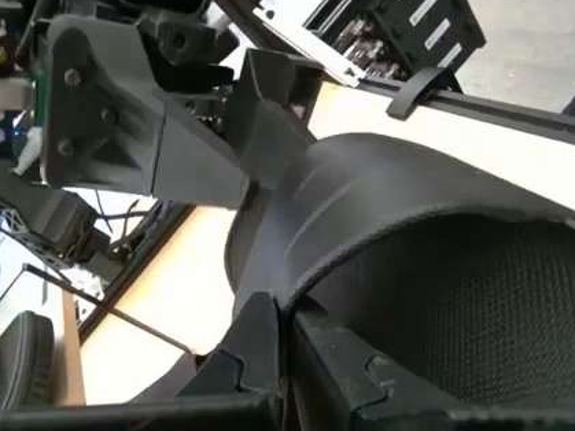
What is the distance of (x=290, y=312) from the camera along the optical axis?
0.314 feet

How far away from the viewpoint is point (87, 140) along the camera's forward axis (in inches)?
6.02

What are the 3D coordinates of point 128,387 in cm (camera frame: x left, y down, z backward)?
(17.1, 18.5, -45.6)

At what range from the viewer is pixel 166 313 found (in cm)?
49.0

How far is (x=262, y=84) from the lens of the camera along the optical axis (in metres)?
0.200

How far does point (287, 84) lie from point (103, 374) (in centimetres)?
43.7

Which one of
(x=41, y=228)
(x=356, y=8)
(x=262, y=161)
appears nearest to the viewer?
(x=262, y=161)

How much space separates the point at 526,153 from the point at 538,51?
4.180 feet

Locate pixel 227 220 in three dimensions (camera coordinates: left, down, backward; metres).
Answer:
(0.072, 0.006, -0.517)

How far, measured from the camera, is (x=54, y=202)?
1.701ft

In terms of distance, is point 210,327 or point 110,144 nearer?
point 110,144

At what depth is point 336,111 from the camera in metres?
0.496

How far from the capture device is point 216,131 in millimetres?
209

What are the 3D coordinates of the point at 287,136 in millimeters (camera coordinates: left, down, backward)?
(0, -31, -177)

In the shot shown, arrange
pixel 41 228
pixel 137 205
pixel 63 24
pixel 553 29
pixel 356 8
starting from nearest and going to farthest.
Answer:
pixel 63 24 < pixel 41 228 < pixel 356 8 < pixel 137 205 < pixel 553 29

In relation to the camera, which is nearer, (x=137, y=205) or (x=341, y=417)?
(x=341, y=417)

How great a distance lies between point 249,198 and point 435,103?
0.311 meters

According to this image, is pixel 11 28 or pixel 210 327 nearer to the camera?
pixel 11 28

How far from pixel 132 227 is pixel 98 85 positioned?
19.67 inches

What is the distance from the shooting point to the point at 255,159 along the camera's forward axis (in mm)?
187

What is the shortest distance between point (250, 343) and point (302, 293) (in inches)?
0.97

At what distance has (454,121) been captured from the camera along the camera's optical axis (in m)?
0.379

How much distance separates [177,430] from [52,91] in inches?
5.46
